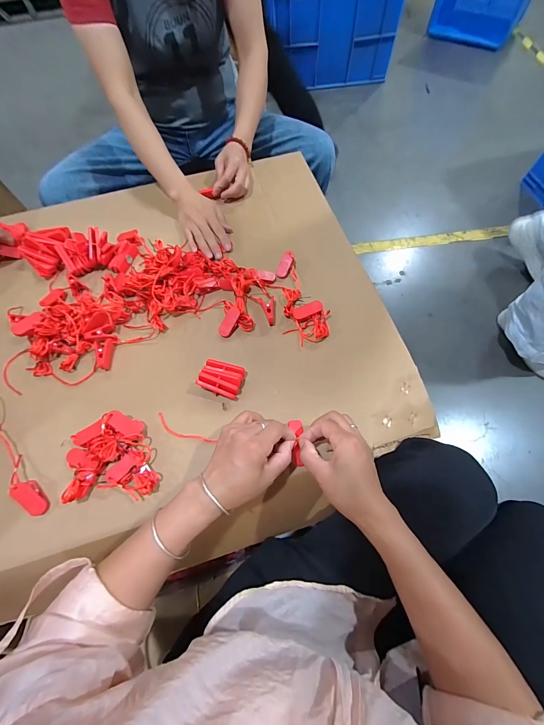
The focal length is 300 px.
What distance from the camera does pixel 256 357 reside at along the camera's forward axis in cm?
46.6

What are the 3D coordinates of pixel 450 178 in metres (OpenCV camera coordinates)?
(0.753, -0.778, 1.269)

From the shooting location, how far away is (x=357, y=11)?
130.9 centimetres

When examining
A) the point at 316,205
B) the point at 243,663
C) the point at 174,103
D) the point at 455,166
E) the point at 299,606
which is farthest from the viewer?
the point at 455,166

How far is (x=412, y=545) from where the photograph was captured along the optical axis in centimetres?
30.3

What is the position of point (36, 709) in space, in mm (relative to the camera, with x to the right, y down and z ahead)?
(-145, 213, 185)

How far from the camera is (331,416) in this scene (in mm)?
366

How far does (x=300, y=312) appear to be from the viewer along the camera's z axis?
1.571 ft

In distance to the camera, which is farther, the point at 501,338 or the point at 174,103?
the point at 501,338

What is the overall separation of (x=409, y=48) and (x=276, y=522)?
8.016ft

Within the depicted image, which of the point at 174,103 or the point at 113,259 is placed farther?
the point at 174,103

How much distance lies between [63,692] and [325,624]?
0.262 meters

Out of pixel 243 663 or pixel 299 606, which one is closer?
pixel 243 663

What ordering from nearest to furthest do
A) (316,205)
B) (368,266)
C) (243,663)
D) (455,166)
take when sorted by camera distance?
1. (243,663)
2. (316,205)
3. (368,266)
4. (455,166)

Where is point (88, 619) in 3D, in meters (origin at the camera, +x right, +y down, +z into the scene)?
(-0.173, 0.242, 0.283)

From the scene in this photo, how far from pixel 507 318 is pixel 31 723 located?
1114 millimetres

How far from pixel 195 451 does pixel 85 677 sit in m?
0.222

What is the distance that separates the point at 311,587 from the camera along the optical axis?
35.1 centimetres

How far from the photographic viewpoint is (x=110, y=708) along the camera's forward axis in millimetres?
206

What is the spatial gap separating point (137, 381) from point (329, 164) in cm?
65.9

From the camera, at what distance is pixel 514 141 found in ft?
4.032

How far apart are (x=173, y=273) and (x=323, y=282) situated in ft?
0.850

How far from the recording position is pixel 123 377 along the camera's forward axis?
0.467 meters
